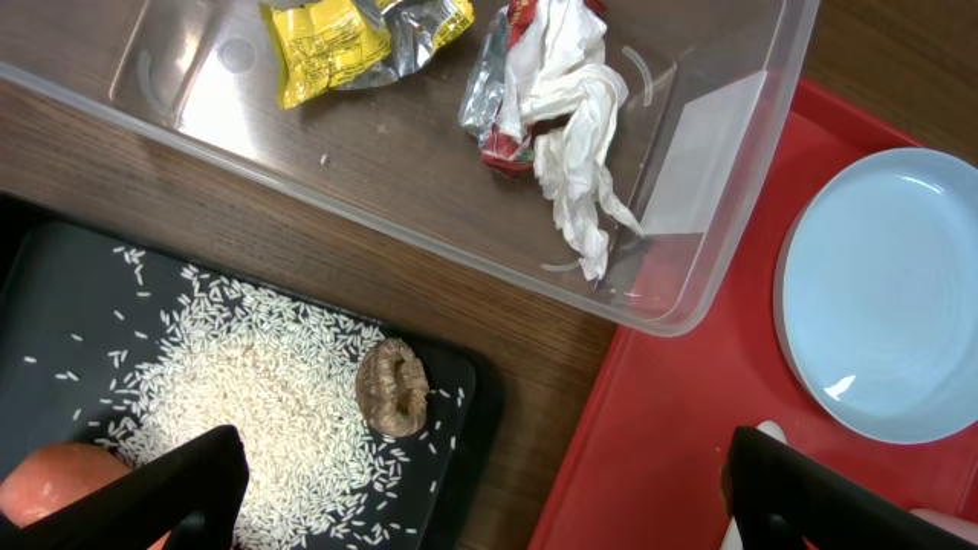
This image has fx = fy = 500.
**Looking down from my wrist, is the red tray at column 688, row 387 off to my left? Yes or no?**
no

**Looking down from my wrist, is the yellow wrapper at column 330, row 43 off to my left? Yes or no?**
yes

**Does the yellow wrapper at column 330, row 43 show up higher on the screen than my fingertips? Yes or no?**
Yes.

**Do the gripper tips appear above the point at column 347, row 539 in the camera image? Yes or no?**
Yes.

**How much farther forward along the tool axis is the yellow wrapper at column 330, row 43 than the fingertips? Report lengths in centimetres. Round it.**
That'd be 21 centimetres.

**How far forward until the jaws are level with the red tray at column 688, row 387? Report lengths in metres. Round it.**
About 0.18 metres along the axis.

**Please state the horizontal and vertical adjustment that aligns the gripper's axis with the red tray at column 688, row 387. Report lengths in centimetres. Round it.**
It's 12 centimetres to the right and 12 centimetres down.

